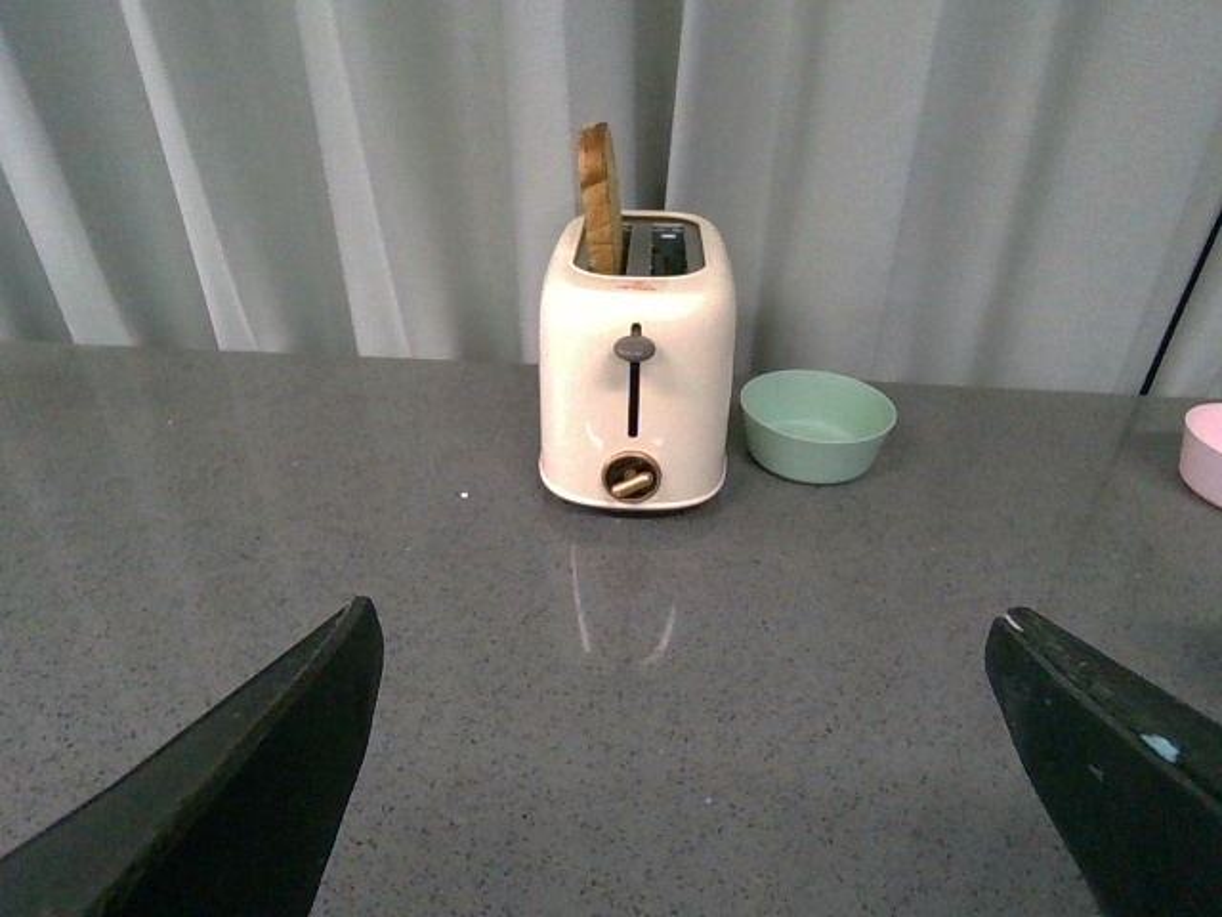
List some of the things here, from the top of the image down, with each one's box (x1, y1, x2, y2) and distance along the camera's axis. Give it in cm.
- grey curtain: [0, 0, 1222, 392]; 65.7 cm
- bread slice: [577, 122, 624, 275]; 49.9 cm
- cream toaster: [538, 210, 735, 512]; 46.2 cm
- mint green bowl: [741, 371, 897, 483]; 65.6 cm
- pink cup: [1180, 403, 1222, 508]; 57.2 cm

